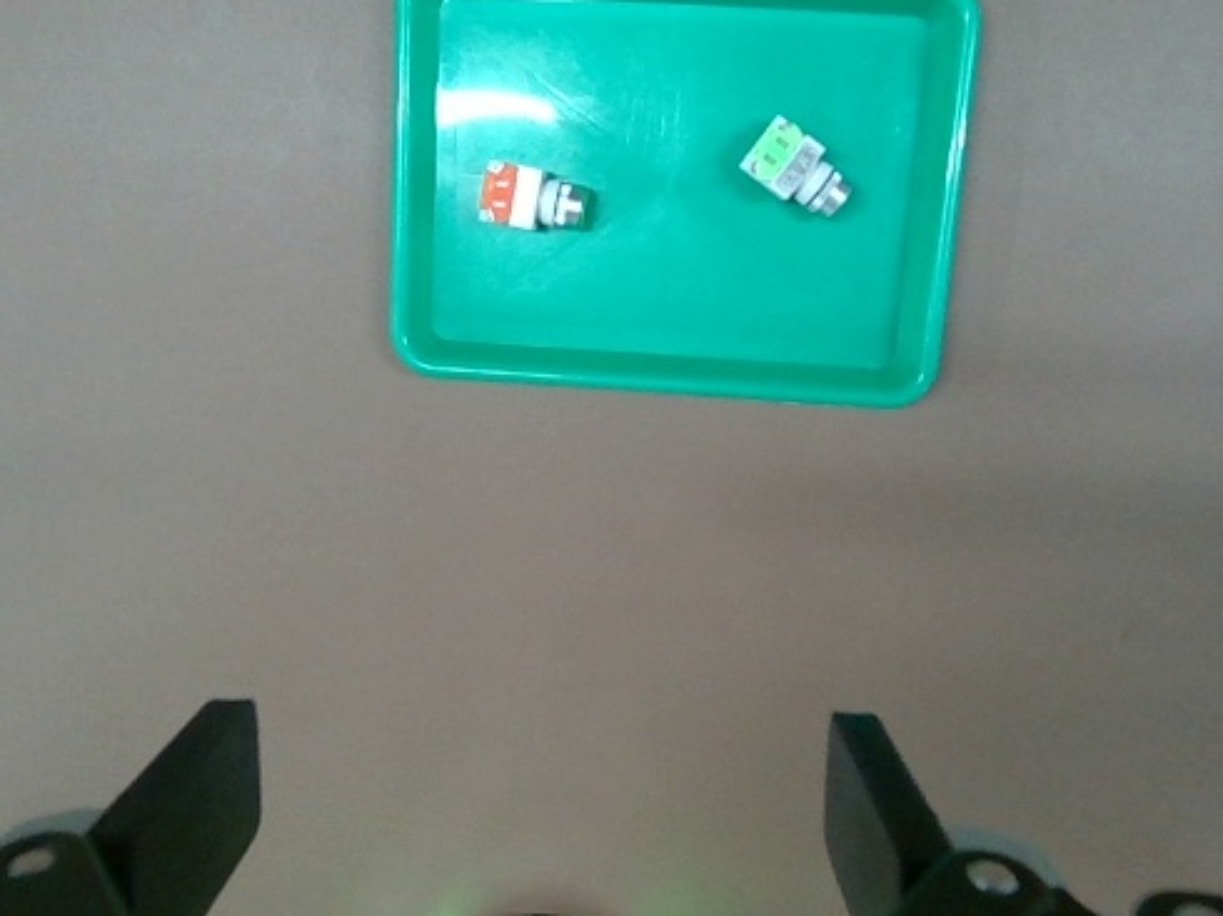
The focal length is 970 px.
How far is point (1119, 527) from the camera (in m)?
0.625
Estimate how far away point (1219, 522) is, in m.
0.621
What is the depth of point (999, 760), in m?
0.662
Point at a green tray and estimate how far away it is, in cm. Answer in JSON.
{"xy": [627, 78], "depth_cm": 58.7}
